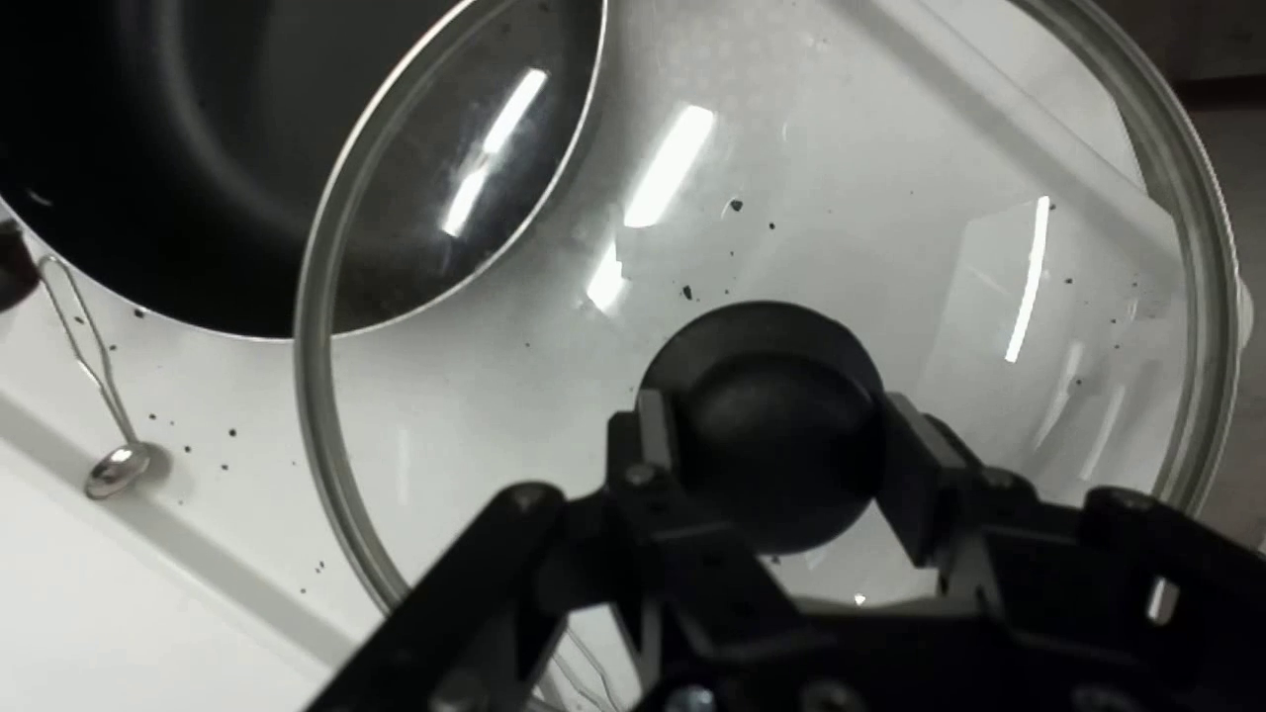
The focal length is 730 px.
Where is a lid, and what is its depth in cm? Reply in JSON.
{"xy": [916, 166], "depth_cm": 35.0}
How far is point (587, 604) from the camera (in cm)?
11.9
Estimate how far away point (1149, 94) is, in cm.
18.1
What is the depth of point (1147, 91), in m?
0.181
